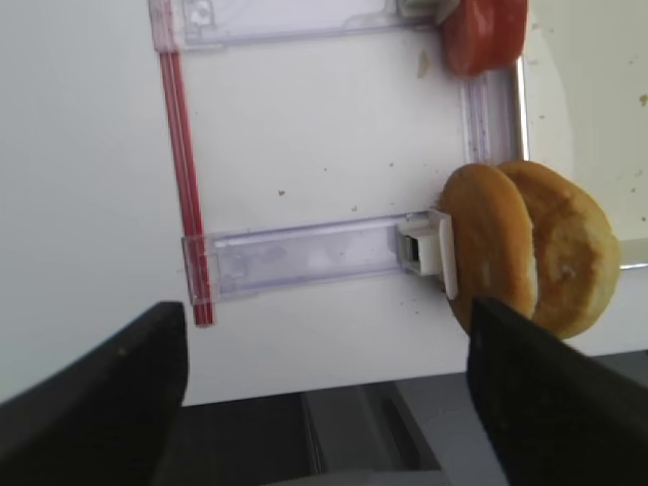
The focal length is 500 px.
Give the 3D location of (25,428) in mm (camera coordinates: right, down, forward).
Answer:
(-39, 24, 68)

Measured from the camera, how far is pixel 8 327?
0.285 meters

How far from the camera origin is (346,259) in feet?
0.957

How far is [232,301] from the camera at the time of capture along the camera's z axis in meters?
0.291

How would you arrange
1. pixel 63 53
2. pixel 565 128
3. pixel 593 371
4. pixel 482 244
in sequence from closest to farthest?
pixel 593 371 < pixel 482 244 < pixel 63 53 < pixel 565 128

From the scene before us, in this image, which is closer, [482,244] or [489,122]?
[482,244]

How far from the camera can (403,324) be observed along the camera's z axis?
30.1 centimetres

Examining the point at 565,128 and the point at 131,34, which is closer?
the point at 131,34

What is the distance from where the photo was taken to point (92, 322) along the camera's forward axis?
288 mm

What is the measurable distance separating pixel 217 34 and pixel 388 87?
98 mm

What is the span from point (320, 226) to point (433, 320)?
0.088m

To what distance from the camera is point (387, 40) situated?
0.276 meters

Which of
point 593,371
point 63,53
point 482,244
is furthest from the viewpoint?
point 63,53

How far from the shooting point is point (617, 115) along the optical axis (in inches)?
11.34

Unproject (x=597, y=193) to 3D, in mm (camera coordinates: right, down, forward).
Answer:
(159, -29, 294)

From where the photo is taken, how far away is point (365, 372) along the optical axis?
0.304 metres

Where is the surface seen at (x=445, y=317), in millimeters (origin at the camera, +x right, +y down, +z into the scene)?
(72, 44, 302)

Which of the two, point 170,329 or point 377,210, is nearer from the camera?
point 170,329

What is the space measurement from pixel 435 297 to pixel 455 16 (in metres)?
0.154

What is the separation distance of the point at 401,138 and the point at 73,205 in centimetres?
18.6

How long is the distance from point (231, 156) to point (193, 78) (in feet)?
0.152

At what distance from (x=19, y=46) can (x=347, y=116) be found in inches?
6.98

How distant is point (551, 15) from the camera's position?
27.8 centimetres
